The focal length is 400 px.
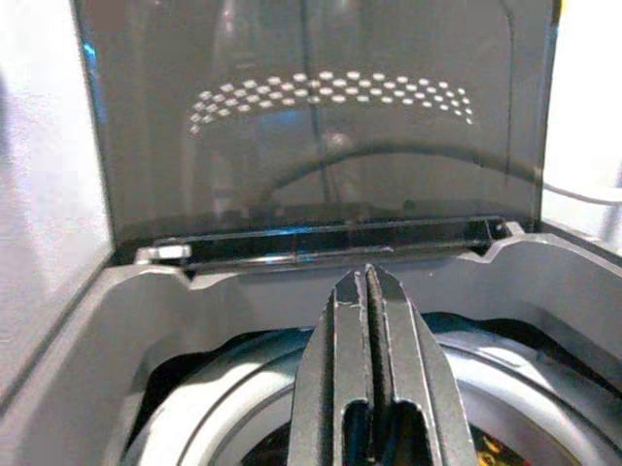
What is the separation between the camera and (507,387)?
0.418 meters

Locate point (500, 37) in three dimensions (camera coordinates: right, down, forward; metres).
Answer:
(0.182, -0.190, 0.383)

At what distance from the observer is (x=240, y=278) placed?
0.373 metres

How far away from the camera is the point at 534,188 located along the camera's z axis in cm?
42.4

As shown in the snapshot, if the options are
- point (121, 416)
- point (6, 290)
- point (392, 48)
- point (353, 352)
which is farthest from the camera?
point (6, 290)

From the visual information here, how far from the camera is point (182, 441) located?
35.9 cm

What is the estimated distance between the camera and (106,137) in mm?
355

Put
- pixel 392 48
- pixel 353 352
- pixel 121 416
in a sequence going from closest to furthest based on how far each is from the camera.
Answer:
pixel 353 352 → pixel 121 416 → pixel 392 48

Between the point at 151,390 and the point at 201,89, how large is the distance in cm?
28.9

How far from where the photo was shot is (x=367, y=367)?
75 mm

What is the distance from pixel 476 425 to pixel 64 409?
410 mm

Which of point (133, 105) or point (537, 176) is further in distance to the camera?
point (537, 176)

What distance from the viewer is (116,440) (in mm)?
295

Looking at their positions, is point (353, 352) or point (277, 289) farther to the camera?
point (277, 289)

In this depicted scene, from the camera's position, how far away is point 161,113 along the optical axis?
0.360 meters

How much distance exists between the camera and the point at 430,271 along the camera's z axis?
39.9 centimetres

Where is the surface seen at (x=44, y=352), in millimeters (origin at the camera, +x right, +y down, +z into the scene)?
(-173, 78, 252)

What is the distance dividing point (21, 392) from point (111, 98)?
9.68 inches

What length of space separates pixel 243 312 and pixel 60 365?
16.5 centimetres

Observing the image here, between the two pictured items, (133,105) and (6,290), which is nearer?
(133,105)

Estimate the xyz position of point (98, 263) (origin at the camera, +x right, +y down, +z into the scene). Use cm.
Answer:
(-19.3, 2.9, 35.3)

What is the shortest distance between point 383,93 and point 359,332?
13.48 inches

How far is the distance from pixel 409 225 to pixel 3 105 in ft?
1.625
